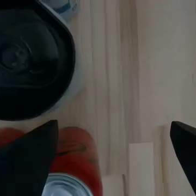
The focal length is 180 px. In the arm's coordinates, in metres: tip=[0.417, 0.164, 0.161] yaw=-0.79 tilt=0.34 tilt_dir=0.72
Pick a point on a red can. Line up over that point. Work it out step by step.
Red can: pixel (73, 158)
Where the gripper would land: (108, 110)
Gap right in the image: about -0.032 m
Gap up in the image: about -0.024 m
Image right, in the arm's axes = (cos(yaw), sin(yaw)) = (cos(-0.79), sin(-0.79)) = (0.704, -0.710)
Image up, in the arm's axes = (-sin(yaw), cos(yaw)) = (0.710, 0.704)
Move = gap right * image right + gap up * image up = -0.032 * (0.704, -0.710) + (-0.024) * (0.710, 0.704) = (-0.040, 0.006) m
Goal = tip + move = (0.417, 0.164) + (-0.040, 0.006) = (0.377, 0.170) m
Distance to move = sqrt((-0.040)^2 + 0.006^2) = 0.040 m
Lined up already (within 0.02 m)? 0.040 >= 0.02, so no
